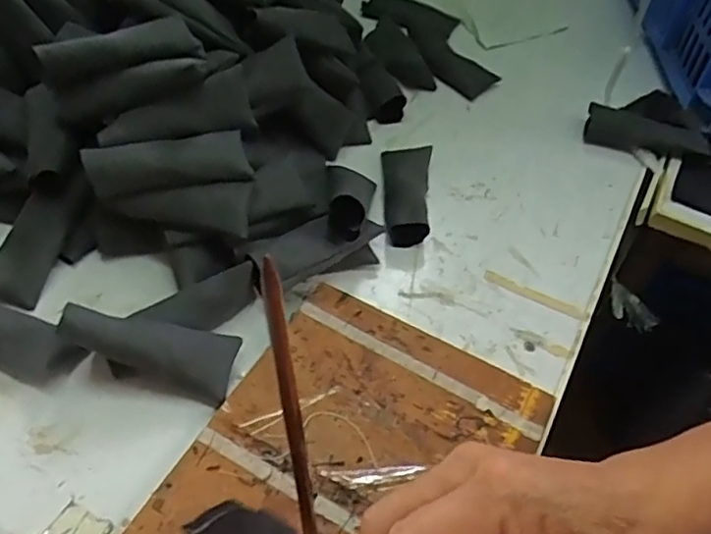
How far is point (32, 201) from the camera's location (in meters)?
0.444

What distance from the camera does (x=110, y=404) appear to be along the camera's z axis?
377mm

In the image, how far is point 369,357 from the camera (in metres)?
0.399

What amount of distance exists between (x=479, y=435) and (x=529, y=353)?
0.264 ft

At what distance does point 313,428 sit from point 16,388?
0.628ft

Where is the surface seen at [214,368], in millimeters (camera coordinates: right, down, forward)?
(-88, 64, 382)

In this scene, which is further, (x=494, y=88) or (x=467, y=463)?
(x=494, y=88)

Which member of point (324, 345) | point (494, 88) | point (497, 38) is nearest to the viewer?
point (324, 345)

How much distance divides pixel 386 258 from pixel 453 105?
0.631 ft

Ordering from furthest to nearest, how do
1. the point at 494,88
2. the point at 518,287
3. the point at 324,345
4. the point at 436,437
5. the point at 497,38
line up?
the point at 497,38
the point at 494,88
the point at 518,287
the point at 324,345
the point at 436,437

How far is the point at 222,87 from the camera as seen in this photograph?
427mm

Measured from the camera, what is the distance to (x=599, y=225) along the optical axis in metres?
0.496

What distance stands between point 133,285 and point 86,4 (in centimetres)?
22.7

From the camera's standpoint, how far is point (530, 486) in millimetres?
203

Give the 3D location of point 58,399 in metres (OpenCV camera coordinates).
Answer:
(-0.185, 0.082, 0.382)

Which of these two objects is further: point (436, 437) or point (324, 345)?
point (324, 345)

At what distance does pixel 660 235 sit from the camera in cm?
52.6

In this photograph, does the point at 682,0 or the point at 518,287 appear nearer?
the point at 518,287

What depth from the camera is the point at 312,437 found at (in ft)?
1.195

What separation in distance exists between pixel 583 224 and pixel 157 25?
1.167ft

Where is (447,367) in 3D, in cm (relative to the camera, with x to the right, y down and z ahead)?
(6.0, 6.6, 39.8)

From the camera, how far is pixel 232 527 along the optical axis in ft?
0.867

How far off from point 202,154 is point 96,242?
0.105 meters
